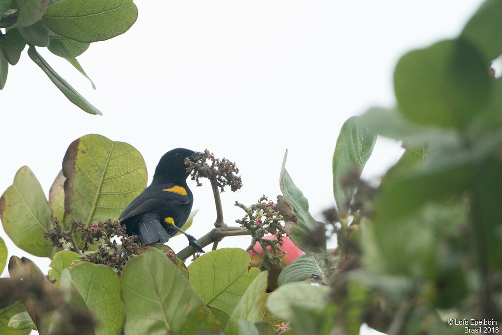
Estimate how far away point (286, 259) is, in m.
9.52
